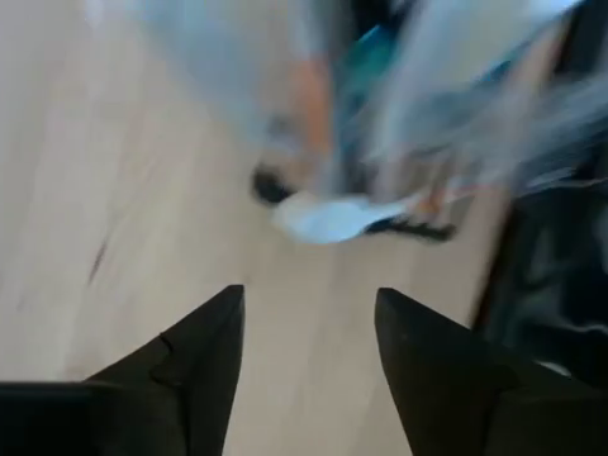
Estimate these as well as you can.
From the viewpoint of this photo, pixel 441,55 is 258 millimetres away.
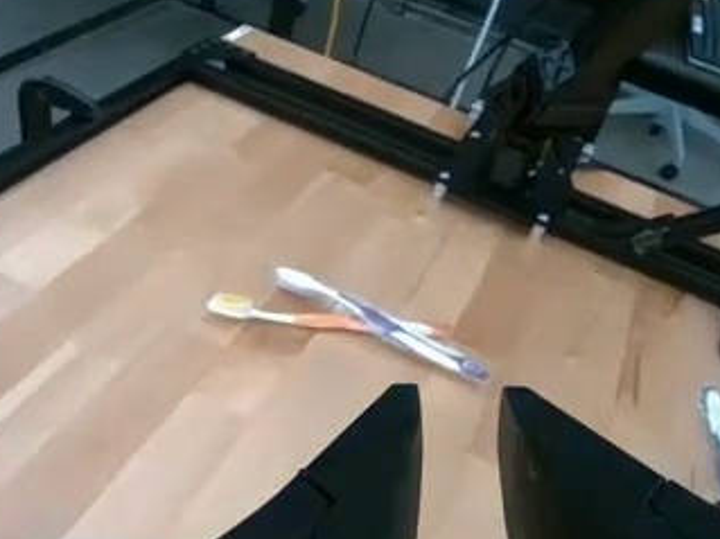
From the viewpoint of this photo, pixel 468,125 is 884 millimetres away.
